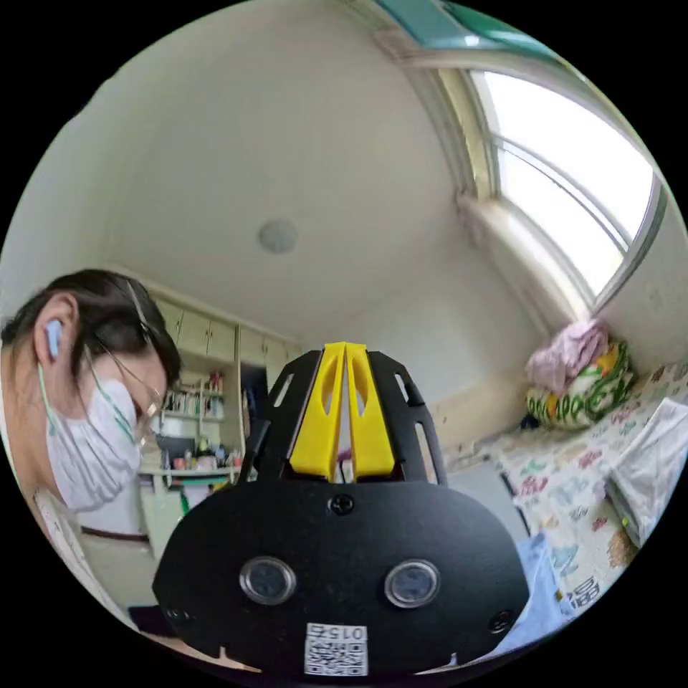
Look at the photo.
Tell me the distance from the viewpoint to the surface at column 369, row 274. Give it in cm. 452.4 centimetres
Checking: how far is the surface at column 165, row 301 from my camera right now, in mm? 3387 millimetres
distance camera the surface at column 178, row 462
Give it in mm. 2576 millimetres
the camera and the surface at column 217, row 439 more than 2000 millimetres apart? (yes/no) Yes
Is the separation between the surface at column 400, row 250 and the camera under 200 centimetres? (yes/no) No
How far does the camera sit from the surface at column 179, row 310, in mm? 3624 millimetres
